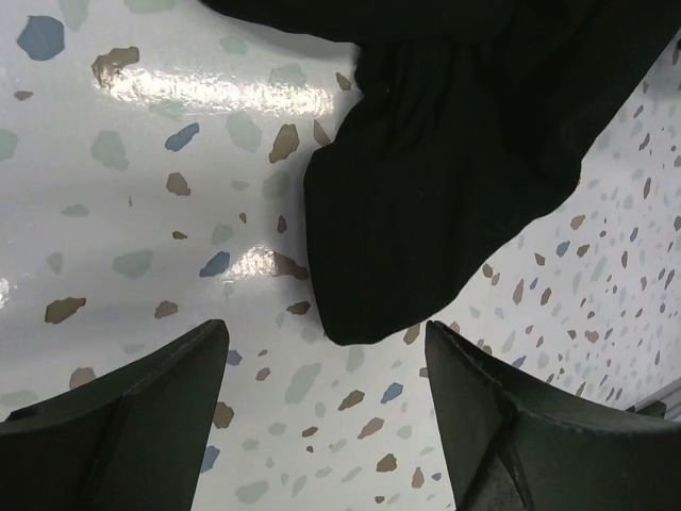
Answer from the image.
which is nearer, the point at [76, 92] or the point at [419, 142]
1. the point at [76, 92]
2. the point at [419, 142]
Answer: 1
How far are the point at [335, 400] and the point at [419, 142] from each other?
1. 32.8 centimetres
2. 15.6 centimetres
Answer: 2
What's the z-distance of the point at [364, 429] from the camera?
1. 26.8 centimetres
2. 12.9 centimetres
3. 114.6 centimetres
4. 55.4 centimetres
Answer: 1
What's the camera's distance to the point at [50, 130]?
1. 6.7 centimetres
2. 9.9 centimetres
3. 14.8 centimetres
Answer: 3
